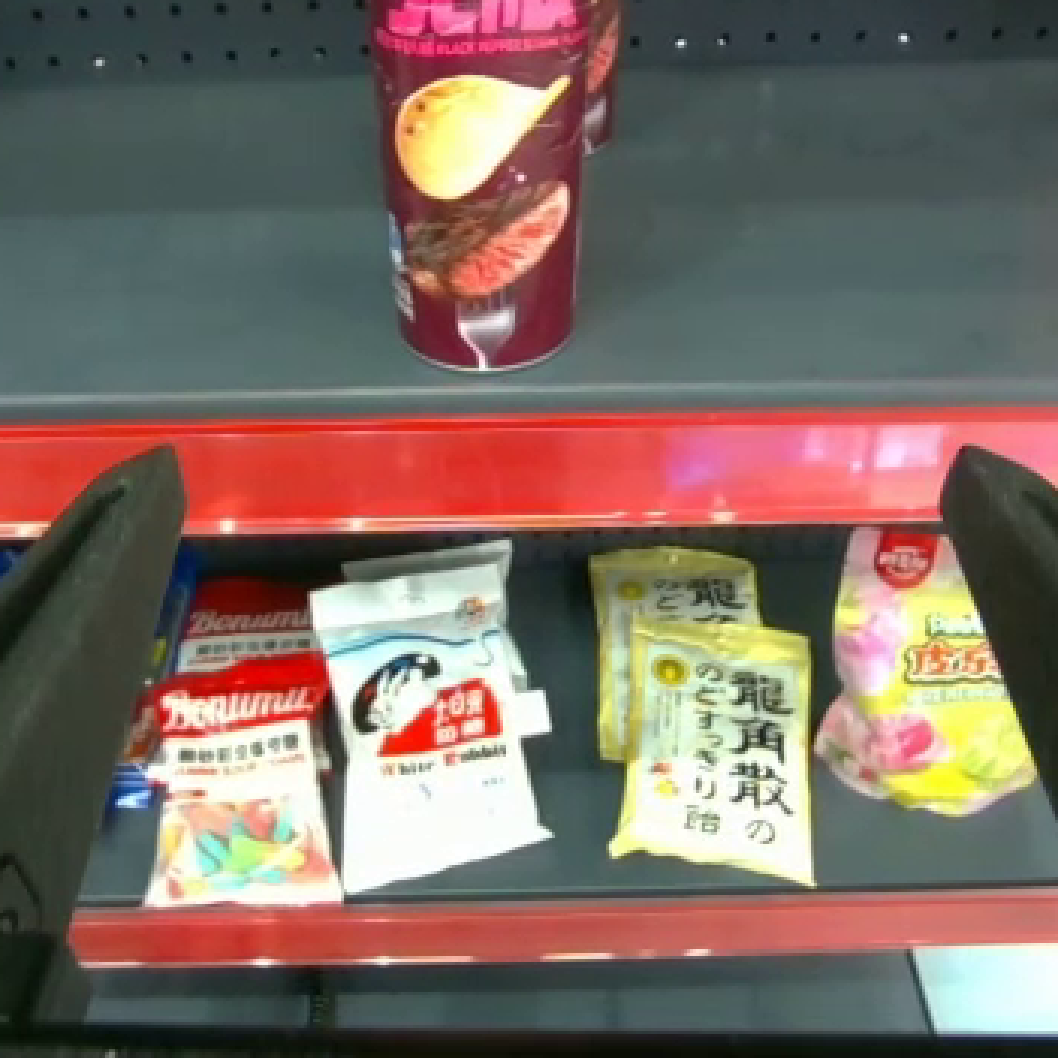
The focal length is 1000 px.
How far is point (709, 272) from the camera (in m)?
0.389
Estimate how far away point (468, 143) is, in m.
0.287
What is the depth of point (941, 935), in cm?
65.3
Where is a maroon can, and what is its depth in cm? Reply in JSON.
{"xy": [474, 31], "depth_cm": 26.6}
